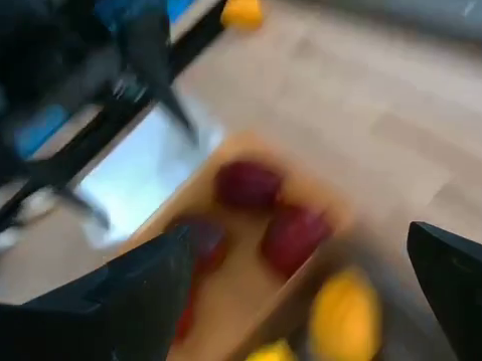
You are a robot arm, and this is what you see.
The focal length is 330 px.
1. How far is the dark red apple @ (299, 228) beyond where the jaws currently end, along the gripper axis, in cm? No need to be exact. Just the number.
17
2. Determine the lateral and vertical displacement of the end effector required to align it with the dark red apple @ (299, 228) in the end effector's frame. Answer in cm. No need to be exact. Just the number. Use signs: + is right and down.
[1, 9]
